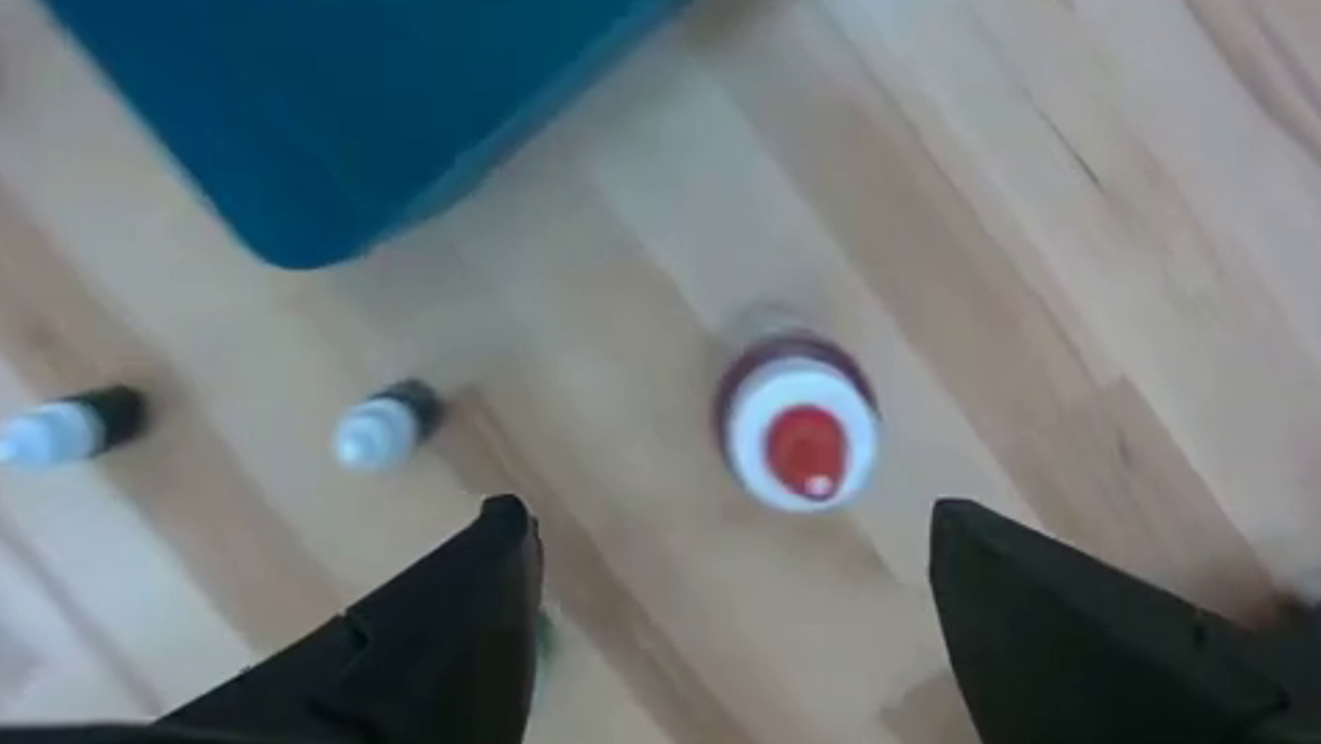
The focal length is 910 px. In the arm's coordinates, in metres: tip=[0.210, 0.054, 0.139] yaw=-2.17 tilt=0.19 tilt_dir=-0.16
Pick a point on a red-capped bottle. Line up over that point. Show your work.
Red-capped bottle: pixel (797, 423)
Spot straight below the gripper: (736, 412)
Error right in the picture ≈ 0.011 m
Error up in the picture ≈ -0.001 m
Picture right, in the arm's axes = (cos(yaw), sin(yaw)) = (cos(-2.17), sin(-2.17)) = (-0.564, -0.826)
Picture up, in the arm's axes = (-sin(yaw), cos(yaw)) = (0.826, -0.564)
Move = error right * picture right + error up * picture up = 0.011 * (-0.564, -0.826) + (-0.001) * (0.826, -0.564) = (-0.007, -0.009) m
Target = tip + move = (0.210, 0.054) + (-0.007, -0.009) = (0.203, 0.045) m
Distance to move = sqrt((-0.007)^2 + (-0.009)^2) = 0.011 m
Lined up already (within 0.02 m)? 0.011 < 0.02, so yes
